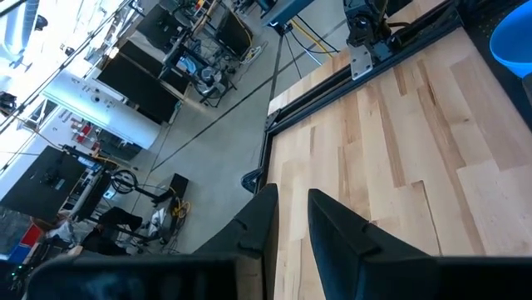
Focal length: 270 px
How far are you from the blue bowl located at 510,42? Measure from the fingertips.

17.7 inches

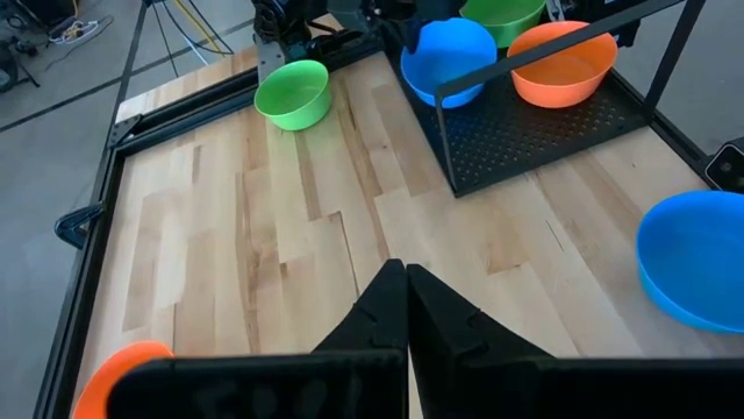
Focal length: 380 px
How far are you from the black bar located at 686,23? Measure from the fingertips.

14.9 inches

